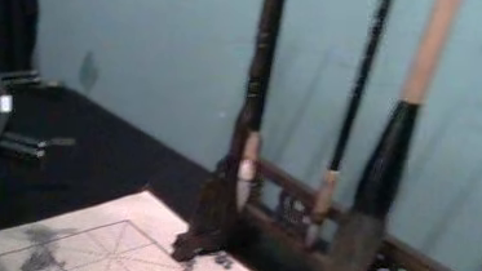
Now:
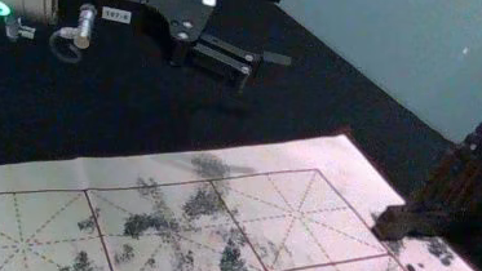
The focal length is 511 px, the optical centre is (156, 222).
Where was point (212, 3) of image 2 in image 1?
[8, 109]
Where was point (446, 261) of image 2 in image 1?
[227, 266]
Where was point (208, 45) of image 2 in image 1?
[9, 140]
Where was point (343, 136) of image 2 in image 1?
[145, 191]
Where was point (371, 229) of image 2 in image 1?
[171, 255]
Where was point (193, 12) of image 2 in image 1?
out of view
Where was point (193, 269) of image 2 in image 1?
out of view
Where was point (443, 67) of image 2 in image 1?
[211, 128]
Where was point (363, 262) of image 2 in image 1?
out of view
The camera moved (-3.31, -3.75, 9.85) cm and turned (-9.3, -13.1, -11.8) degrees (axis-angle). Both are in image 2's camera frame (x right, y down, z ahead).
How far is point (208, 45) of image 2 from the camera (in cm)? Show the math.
Match in image 1: (9, 140)
Lens distortion: small
With the camera's turn undone = (9, 140) rotated by (9.3, 13.1, 11.8) degrees = (154, 40)
Parallax in x = 154 − 208 = -54 px
Pixels from centre = 154 − 156 = -2 px
Depth = (focal length × move right − pixels from centre × move ahead) ÷ parallax = (511 × (-3.31) − (-2) × 9.85) ÷ (-54) = (-1691.41 − (-19.7)) ÷ (-54) = -1671.71 ÷ (-54) = 31.0 cm
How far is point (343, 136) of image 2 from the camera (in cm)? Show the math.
Match in image 1: (145, 191)
Lens distortion: small
With the camera's turn undone = (145, 191) rotated by (9.3, 13.1, 11.8) degrees = (280, 115)
Parallax in x = 280 − 343 = -63 px
Pixels from centre = 280 − 156 = 124 px
Depth = (focal length × move right − pixels from centre × move ahead) ÷ parallax = (511 × (-3.31) − 124 × 9.85) ÷ (-63) = (-1691.41 − 1221.4) ÷ (-63) = -2912.81 ÷ (-63) = 46.2 cm
